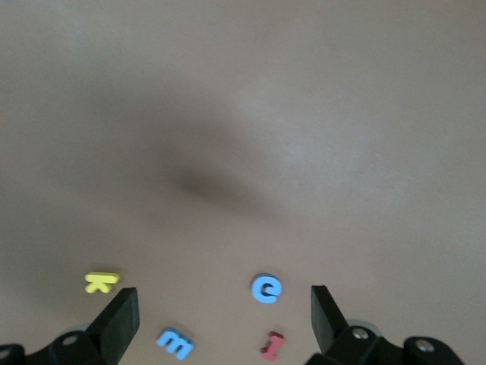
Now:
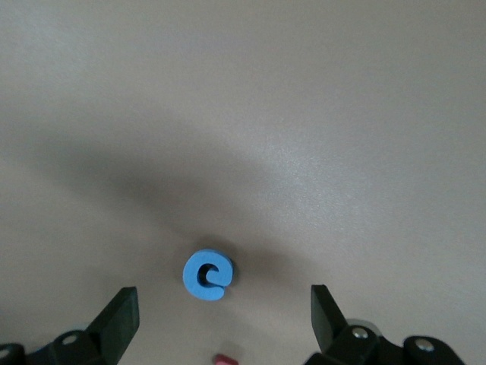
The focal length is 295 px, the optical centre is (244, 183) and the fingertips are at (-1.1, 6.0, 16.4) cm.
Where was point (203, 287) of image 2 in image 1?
[264, 295]
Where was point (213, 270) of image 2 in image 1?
[270, 286]
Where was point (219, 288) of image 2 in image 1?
[274, 296]
